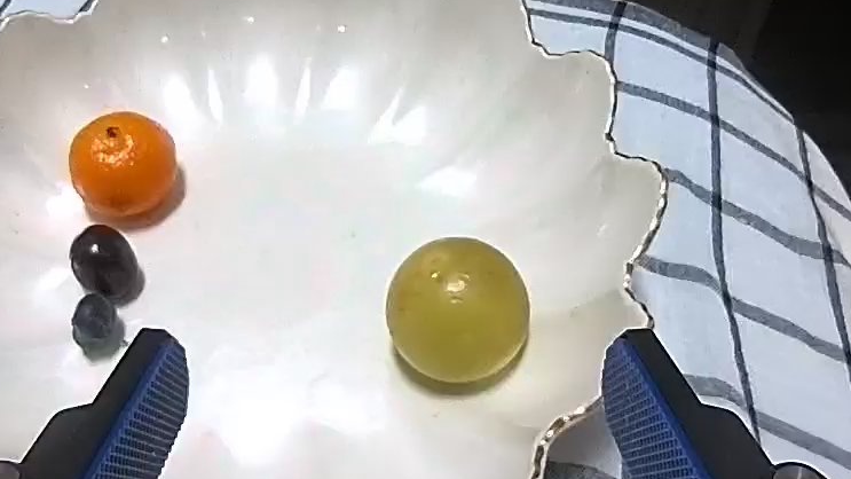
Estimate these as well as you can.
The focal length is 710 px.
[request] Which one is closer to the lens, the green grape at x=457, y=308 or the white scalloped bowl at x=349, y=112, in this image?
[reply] green grape
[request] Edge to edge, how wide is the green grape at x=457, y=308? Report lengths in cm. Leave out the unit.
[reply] 4.6
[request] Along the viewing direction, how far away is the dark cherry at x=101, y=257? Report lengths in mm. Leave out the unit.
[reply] 244
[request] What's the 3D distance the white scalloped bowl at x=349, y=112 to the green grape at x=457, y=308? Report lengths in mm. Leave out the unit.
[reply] 136
